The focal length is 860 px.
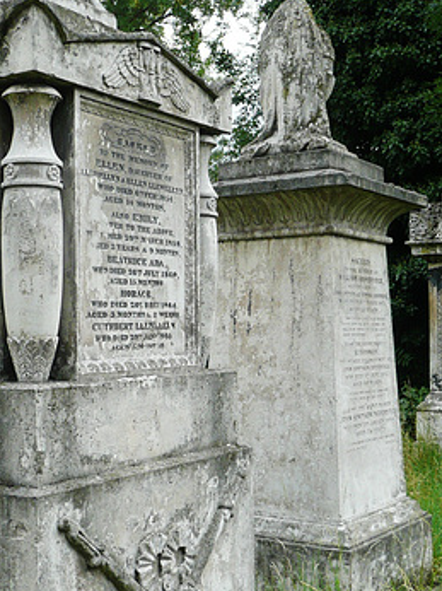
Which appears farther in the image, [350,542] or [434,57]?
[434,57]

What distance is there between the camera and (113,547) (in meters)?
2.50

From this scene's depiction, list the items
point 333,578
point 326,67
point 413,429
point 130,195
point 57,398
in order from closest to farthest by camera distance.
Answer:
point 57,398
point 130,195
point 333,578
point 326,67
point 413,429

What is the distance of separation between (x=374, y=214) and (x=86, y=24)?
269 cm

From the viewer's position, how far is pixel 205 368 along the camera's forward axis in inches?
126

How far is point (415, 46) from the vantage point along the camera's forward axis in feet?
37.5

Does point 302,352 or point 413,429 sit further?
point 413,429

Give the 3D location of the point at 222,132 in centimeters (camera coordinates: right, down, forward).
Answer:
(1, -62, 327)

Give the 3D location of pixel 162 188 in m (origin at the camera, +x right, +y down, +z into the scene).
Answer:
(-0.20, -0.37, 3.00)

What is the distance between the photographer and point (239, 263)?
16.1 ft

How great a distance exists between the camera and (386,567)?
4.61 meters

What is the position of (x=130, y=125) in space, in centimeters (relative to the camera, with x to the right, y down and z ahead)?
(-30, -56, 283)

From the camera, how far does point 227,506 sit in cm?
305

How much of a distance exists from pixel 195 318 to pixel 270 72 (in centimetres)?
249

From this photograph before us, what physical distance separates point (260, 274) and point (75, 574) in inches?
107

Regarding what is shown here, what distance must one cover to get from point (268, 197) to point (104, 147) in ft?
6.71

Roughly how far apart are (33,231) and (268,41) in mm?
3302

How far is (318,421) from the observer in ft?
15.0

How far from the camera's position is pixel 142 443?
107 inches

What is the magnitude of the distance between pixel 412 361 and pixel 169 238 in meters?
8.80

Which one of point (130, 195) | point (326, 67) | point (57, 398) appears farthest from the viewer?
point (326, 67)

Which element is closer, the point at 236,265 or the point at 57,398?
the point at 57,398

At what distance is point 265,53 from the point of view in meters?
5.28
